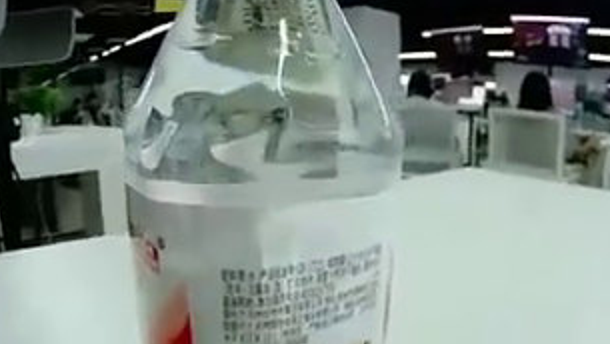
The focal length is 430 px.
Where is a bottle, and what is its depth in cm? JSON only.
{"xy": [263, 129], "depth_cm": 6.6}
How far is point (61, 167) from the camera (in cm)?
172.2
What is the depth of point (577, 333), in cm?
20.9
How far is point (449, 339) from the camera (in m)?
0.23
